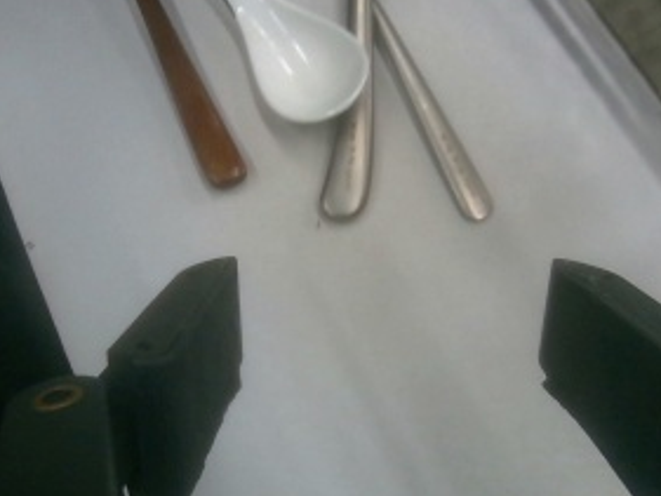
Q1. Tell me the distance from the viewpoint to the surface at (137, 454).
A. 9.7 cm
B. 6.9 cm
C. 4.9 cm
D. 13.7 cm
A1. B. 6.9 cm

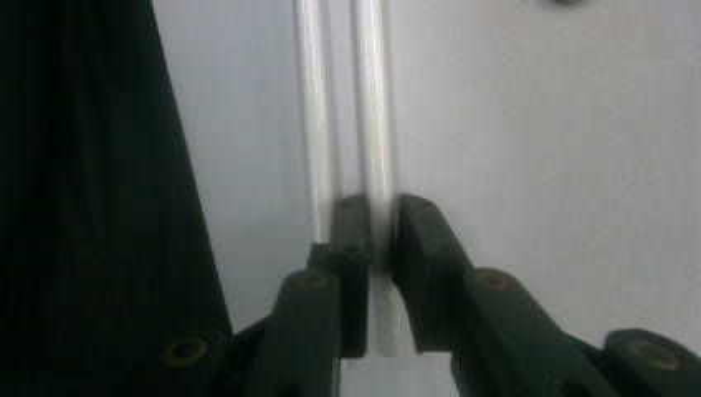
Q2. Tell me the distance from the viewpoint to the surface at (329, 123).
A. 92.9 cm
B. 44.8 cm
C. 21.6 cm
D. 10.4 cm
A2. D. 10.4 cm

